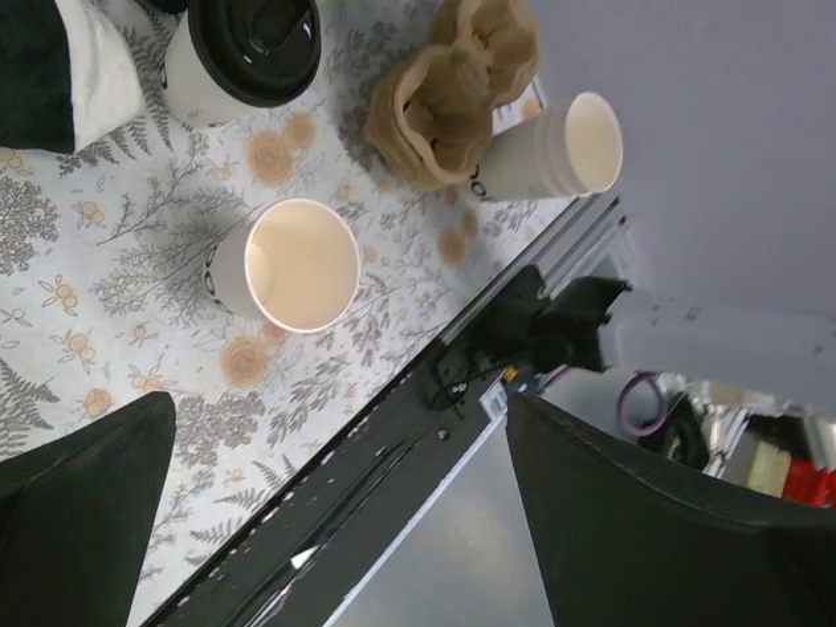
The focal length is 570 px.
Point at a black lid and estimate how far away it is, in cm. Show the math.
Location: (256, 36)
Edge pixels: (198, 53), (319, 53)
Size in the image = 319 - 198 = 121 px
Real size ≈ 7.7 cm
Distance from the camera = focal length * real size / size in the image = 570 * 7.7 / 121 = 36.3 cm
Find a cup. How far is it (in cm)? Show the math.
Location: (553, 158)
Edge pixels: (541, 113), (546, 196)
Size in the image = sqrt((546 - 541)^2 + (196 - 113)^2) = 83 px
Real size ≈ 7.4 cm
Distance from the camera = focal length * real size / size in the image = 570 * 7.4 / 83 = 50.8 cm
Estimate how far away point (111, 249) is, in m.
0.410
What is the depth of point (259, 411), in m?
0.477
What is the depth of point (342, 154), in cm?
52.5
